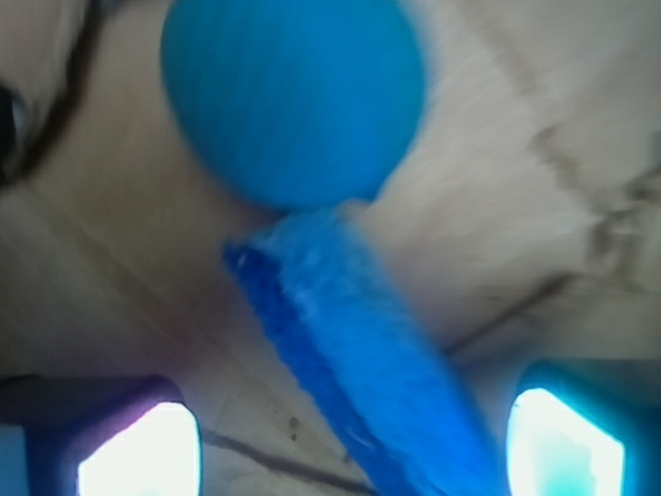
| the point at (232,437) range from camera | 3.7 inches |
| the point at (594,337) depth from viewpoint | 3.8 inches |
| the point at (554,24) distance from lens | 3.2 inches |
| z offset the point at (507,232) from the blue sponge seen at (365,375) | 1.1 inches |
